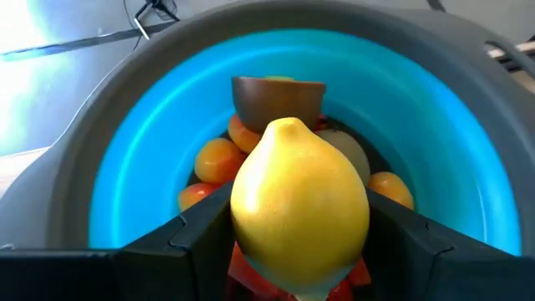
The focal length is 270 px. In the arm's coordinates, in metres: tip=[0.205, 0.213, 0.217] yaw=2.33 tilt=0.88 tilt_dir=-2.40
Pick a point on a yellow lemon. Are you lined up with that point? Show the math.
Yellow lemon: pixel (298, 208)
Where the gripper would land, going straight down: (294, 199)
Error right in the picture: about -0.004 m
Error up in the picture: about -0.017 m
Picture right, in the arm's axes = (cos(yaw), sin(yaw)) = (cos(2.33), sin(2.33)) = (-0.688, 0.725)
Picture up, in the arm's axes = (-sin(yaw), cos(yaw)) = (-0.725, -0.688)
Move = error right * picture right + error up * picture up = -0.004 * (-0.688, 0.725) + (-0.017) * (-0.725, -0.688) = (0.015, 0.009) m
Goal = tip + move = (0.205, 0.213) + (0.015, 0.009) = (0.220, 0.222) m
Distance to move = sqrt(0.015^2 + 0.009^2) = 0.017 m
Lined up (within 0.02 m)? 0.017 < 0.02, so yes
